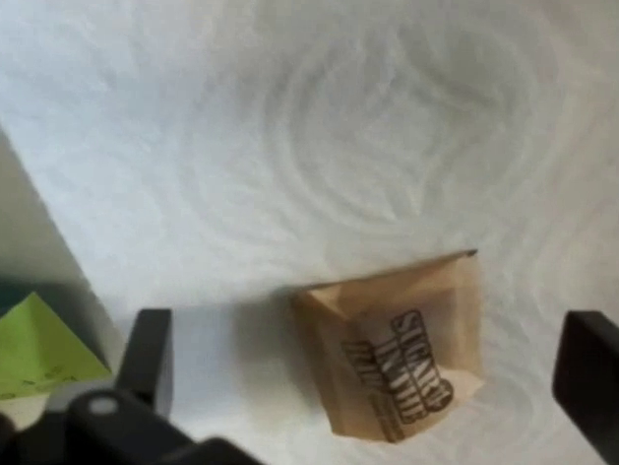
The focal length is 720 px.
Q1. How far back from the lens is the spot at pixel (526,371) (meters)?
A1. 0.206 meters

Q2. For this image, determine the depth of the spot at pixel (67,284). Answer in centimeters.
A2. 18.5 centimeters

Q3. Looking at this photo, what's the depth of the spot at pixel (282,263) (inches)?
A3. 6.8 inches

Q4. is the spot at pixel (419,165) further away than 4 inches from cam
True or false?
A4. true

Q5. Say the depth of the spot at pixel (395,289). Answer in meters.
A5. 0.174 meters

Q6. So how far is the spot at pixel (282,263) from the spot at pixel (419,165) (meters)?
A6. 0.039 meters

